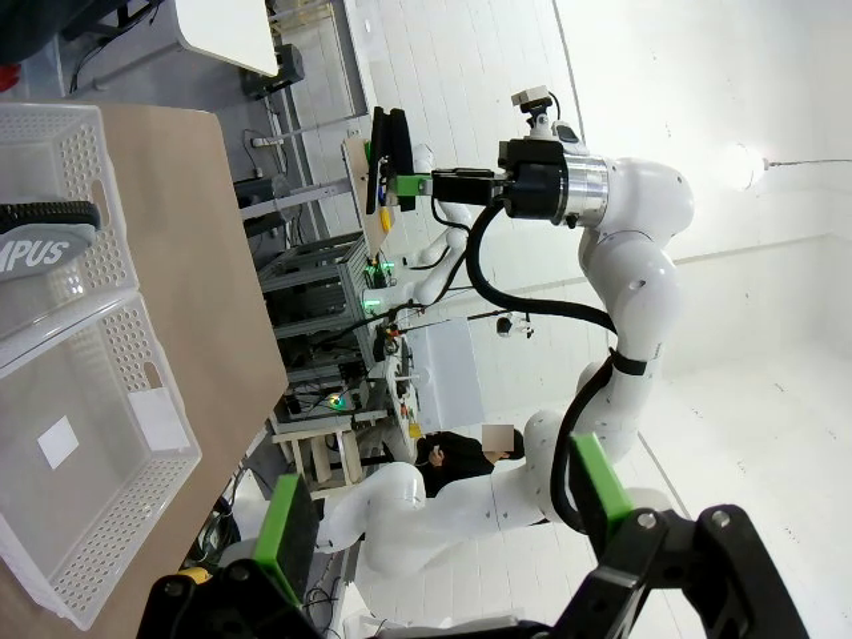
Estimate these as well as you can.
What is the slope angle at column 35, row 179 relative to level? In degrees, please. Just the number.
1
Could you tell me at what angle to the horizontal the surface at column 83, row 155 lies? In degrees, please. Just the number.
82
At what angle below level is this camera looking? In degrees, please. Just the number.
6
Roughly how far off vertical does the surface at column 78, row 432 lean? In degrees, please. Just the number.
89
